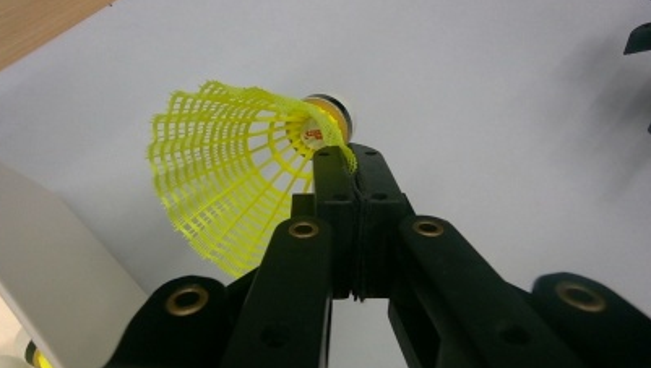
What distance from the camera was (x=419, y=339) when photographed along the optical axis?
7.1 centimetres

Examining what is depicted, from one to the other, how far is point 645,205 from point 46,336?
402mm

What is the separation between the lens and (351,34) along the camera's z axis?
0.328 metres

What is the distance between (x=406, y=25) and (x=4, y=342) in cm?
39.6

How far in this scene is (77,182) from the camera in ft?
0.829

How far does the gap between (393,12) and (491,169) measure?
0.586ft

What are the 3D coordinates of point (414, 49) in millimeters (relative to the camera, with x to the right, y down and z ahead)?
(83, -126, 330)

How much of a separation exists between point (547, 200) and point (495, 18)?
19.2 cm

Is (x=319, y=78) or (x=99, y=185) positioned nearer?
(x=99, y=185)

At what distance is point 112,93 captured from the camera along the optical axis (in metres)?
0.281

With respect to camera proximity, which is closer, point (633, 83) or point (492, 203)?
point (492, 203)

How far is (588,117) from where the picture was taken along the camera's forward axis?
324 millimetres

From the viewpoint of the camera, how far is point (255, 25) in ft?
1.052

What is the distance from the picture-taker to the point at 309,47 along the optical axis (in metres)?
0.318

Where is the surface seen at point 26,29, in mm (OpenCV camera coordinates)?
(-268, -138, 309)

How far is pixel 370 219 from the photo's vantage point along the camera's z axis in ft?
0.280

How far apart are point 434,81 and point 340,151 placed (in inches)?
9.24

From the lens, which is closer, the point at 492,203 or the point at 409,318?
the point at 409,318

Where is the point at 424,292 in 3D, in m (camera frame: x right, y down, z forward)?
(0.018, 0.020, 0.066)

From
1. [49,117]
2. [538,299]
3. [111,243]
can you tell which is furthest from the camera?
[49,117]

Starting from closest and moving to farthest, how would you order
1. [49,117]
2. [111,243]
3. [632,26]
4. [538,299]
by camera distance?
[538,299], [111,243], [49,117], [632,26]

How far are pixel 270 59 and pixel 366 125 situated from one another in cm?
10.3

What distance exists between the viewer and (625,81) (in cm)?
34.5
